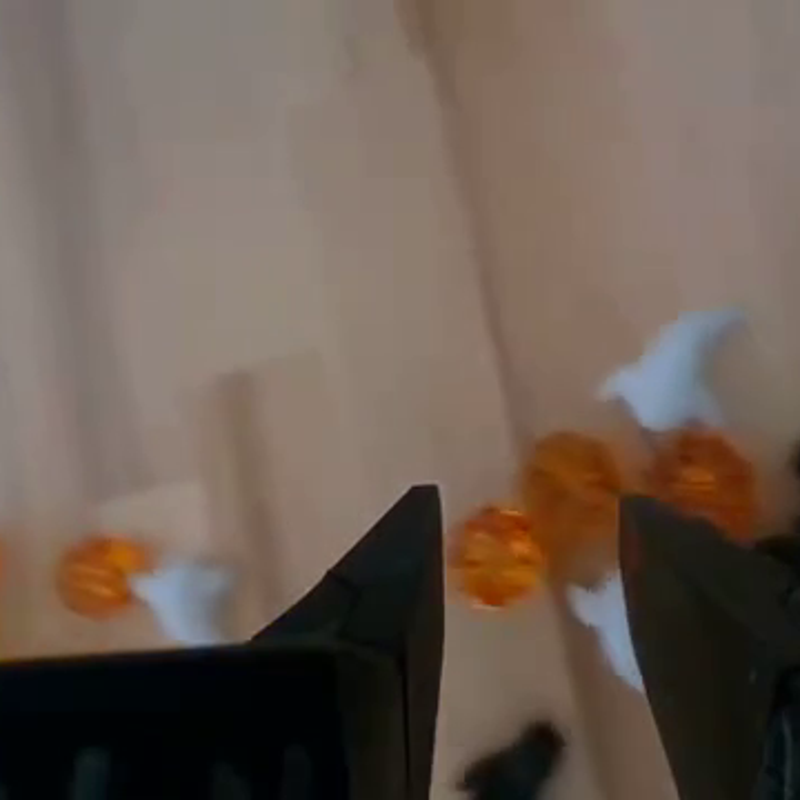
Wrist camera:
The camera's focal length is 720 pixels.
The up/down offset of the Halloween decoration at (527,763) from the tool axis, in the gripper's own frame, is 2.9 in down.
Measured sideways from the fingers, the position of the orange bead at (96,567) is 4.9 in left.
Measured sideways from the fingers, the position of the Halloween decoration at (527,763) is 0.2 in left.
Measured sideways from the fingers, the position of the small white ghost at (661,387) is 0.9 in right.
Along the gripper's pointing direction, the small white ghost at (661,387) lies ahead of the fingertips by 1.9 in.
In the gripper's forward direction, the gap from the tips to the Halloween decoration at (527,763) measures 1.0 in.
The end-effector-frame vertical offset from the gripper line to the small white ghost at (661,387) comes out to 0.3 in up.
